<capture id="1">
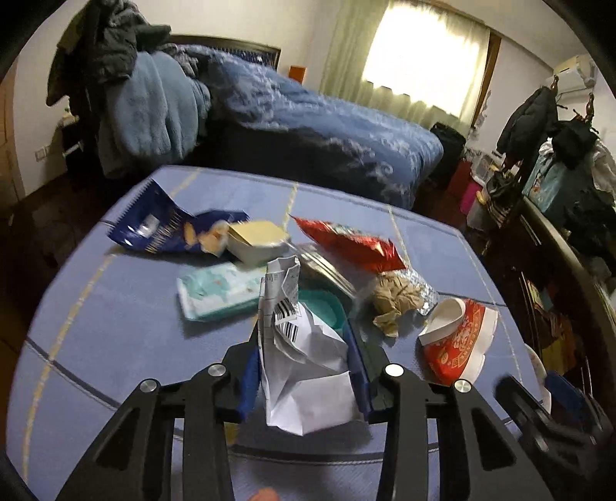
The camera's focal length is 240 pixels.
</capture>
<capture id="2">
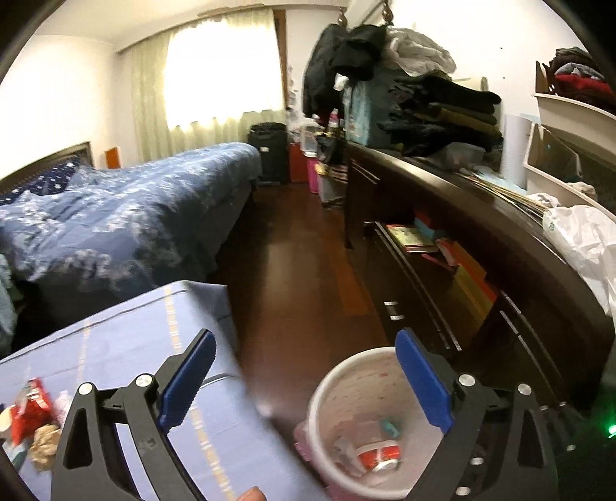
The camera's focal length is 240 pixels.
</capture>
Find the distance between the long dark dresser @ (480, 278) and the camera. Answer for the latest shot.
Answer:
380 millimetres.
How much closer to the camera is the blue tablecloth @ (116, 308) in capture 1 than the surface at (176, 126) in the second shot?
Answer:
2175 millimetres.
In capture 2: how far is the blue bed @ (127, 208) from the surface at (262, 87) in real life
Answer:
2642 millimetres.
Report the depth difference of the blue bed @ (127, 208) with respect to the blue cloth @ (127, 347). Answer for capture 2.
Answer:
225 millimetres.
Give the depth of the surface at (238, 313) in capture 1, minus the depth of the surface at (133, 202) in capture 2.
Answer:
-297 millimetres.
